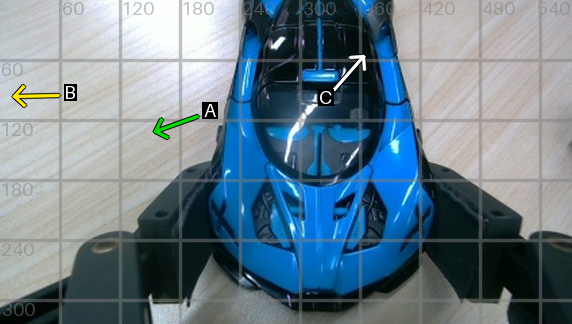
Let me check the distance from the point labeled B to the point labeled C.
0.158 m.
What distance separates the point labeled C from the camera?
0.088 m.
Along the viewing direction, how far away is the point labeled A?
0.126 m.
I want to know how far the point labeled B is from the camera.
0.136 m.
